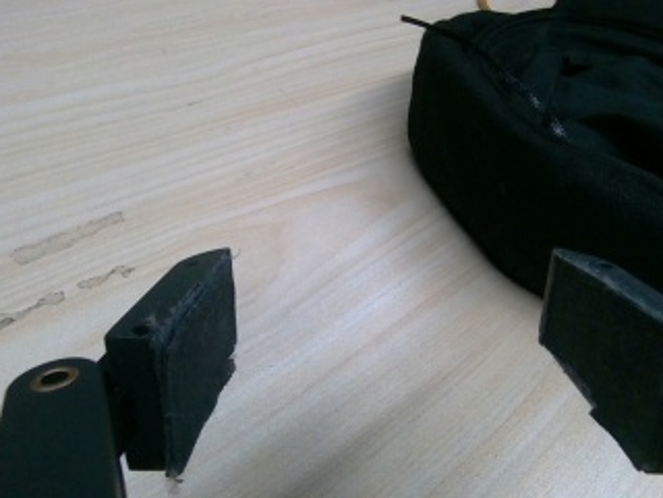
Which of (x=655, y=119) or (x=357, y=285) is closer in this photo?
(x=357, y=285)

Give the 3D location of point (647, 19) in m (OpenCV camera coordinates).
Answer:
(0.183, -0.133, 0.251)

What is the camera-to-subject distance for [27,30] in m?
0.258

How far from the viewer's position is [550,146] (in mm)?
155

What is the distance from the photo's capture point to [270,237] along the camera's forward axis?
18.6 centimetres

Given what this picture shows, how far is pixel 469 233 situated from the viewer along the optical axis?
7.89 inches

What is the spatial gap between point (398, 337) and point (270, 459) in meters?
0.060

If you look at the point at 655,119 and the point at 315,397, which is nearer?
the point at 315,397

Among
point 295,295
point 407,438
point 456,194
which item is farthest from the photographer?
point 456,194

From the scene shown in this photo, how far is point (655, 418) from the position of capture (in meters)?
0.068

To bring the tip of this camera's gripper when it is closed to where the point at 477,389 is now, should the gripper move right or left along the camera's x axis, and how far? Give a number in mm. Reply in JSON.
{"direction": "right", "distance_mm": 37}

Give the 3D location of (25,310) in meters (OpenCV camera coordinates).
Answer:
(-0.102, 0.021, 0.154)

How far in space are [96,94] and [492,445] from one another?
0.778 ft

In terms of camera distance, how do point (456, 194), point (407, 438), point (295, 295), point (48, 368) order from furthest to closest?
point (456, 194) → point (295, 295) → point (407, 438) → point (48, 368)

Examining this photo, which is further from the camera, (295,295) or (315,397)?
(295,295)

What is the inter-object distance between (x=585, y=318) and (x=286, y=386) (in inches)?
3.74

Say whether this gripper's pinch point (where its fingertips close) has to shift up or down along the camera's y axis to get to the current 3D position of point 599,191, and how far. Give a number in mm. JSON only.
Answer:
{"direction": "up", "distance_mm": 27}

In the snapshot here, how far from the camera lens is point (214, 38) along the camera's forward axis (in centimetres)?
27.8

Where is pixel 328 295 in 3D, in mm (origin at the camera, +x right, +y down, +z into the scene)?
(-1, 18, 172)

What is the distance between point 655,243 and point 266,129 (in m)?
0.174

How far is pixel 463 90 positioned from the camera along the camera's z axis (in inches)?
6.99

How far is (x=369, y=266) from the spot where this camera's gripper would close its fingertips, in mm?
70

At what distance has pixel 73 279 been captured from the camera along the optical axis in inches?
6.45

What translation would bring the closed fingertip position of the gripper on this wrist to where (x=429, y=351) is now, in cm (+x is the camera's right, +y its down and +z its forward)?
(2.1, 3.0, 4.9)

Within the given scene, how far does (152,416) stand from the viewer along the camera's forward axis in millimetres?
69

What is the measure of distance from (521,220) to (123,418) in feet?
0.487

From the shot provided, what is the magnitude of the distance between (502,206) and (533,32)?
128 mm
